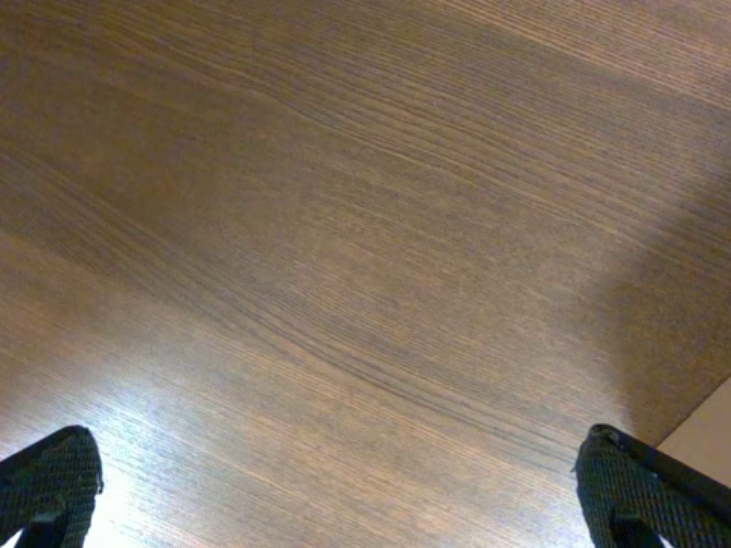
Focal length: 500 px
Depth reading at point [136, 291]?
A) 15 cm
B) 10 cm
C) 39 cm
D) 24 cm
-> C)
what depth is point [198, 238] at
A) 77 cm
B) 38 cm
C) 19 cm
D) 157 cm
-> B)
Give me the depth of point [482, 332].
A) 15 cm
B) 36 cm
C) 56 cm
D) 23 cm
-> B)
Is the separation between point [408, 497] and the camera under 80 cm?
A) Yes
B) No
-> A)
How far do you reckon point [136, 291] is from point [192, 451]?
A) 22 cm
B) 14 cm
C) 34 cm
D) 9 cm
-> B)
Checking: how far is point [192, 451] from my camera right now?
A) 148 cm
B) 76 cm
C) 39 cm
D) 20 cm
-> C)
Guess how far point [393, 311] is from the lens.
A) 37 cm
B) 12 cm
C) 63 cm
D) 21 cm
-> A)
